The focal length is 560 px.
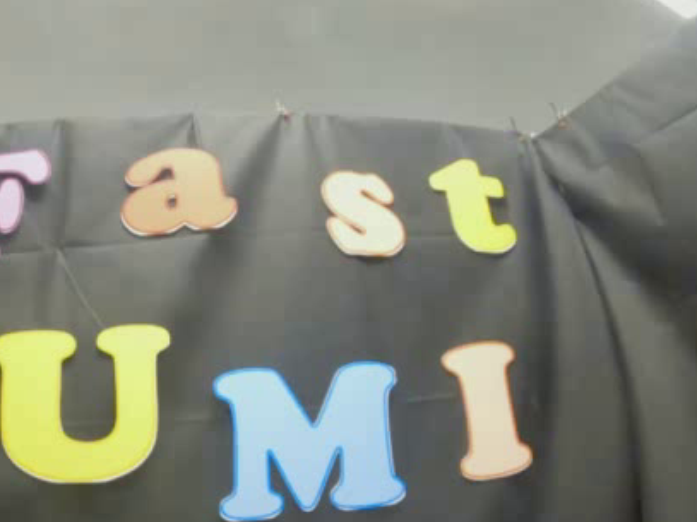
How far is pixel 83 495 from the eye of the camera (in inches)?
32.16

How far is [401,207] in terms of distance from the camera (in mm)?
1395

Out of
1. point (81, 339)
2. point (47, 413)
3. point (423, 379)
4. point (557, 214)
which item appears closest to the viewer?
point (47, 413)

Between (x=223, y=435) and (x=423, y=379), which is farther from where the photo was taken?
(x=423, y=379)

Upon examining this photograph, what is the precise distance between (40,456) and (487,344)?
3.314 ft

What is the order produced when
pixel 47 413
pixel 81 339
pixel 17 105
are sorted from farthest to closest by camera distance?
pixel 17 105
pixel 81 339
pixel 47 413

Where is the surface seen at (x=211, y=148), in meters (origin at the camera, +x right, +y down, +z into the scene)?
(-0.328, -0.335, 1.363)

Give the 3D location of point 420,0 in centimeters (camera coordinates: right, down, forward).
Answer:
(53.5, -153.4, 259.0)

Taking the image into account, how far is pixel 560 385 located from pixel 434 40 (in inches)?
90.24

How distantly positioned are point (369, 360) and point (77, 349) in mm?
601

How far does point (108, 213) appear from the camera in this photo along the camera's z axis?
3.815 ft

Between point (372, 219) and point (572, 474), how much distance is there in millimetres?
816

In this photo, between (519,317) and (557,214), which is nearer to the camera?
(519,317)

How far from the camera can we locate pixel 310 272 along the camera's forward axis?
1.21 m

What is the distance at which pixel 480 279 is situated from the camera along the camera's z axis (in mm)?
1352

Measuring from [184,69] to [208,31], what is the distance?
0.934 feet

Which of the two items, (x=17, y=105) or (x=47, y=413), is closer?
(x=47, y=413)

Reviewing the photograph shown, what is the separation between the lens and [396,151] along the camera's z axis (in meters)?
1.51

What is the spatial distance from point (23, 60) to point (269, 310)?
2.32m

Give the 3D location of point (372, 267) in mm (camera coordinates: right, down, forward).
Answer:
(56, 16, 1268)

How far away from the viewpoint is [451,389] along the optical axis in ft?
3.86

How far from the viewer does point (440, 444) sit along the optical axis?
3.633ft

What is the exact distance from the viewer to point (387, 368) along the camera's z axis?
3.762 ft
